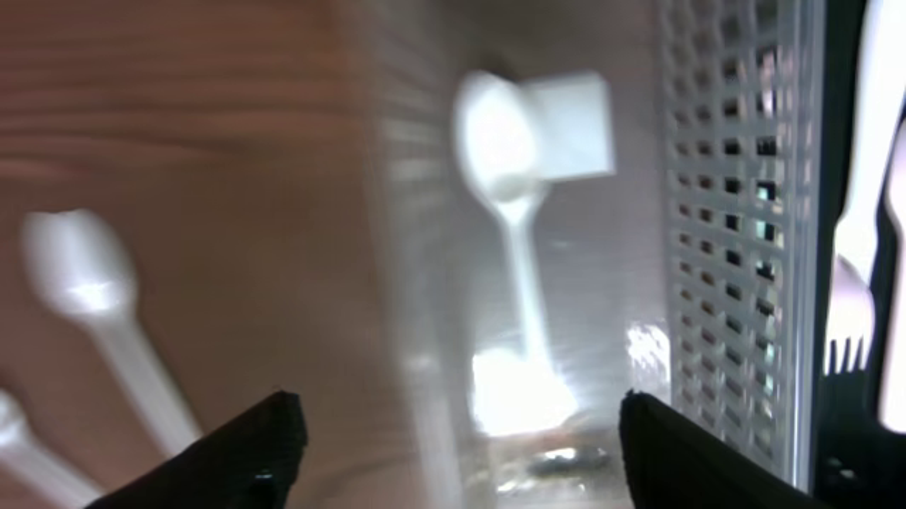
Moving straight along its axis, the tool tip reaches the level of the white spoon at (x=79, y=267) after 16 cm.
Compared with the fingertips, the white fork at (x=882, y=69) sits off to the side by 19 cm right.
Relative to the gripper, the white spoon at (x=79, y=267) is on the left.
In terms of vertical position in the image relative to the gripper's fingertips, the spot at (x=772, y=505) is further down.
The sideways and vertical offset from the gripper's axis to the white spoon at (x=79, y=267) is 21 cm left and 5 cm down.
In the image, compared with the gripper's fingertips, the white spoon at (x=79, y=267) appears higher.
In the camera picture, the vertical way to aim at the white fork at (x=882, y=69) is up.
